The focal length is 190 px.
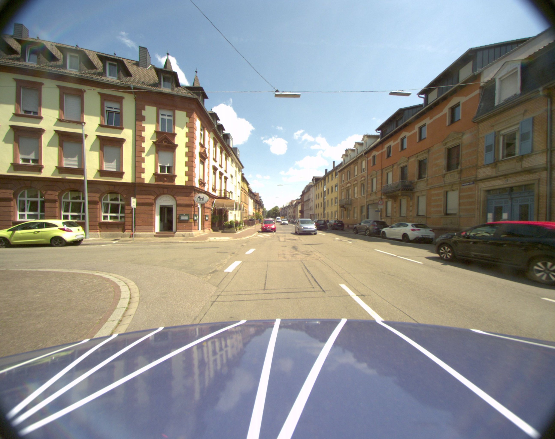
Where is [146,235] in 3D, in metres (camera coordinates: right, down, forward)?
(-10.21, 1.06, 15.10)

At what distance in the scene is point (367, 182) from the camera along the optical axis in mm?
26678

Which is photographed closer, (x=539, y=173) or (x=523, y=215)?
(x=539, y=173)

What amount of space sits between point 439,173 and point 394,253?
35.6 feet

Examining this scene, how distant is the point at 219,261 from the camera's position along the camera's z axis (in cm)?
794

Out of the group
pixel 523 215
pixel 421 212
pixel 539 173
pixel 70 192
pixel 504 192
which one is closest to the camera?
pixel 539 173

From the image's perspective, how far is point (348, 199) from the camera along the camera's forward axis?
109ft

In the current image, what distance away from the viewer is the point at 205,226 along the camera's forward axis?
1912 cm

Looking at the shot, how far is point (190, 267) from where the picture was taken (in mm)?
6926

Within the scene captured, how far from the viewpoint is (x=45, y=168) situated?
1340 cm

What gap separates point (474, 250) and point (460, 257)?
21.2 inches

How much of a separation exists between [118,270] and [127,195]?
1084 centimetres

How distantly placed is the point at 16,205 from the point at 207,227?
1246 centimetres

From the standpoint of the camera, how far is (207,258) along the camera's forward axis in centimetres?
838

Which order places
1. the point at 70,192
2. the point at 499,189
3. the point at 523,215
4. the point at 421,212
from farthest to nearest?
the point at 421,212
the point at 70,192
the point at 499,189
the point at 523,215

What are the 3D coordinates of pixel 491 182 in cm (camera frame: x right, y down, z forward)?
(1276, -234, 1169)

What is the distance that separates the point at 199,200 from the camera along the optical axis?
53.4 ft

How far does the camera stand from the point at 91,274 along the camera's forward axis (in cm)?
615

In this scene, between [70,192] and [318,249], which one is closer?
[318,249]

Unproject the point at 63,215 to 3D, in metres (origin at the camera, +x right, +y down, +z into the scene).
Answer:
(-15.47, -0.41, 14.03)

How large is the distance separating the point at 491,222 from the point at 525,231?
370 inches

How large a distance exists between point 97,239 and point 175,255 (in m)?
10.0

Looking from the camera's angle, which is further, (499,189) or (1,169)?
(1,169)
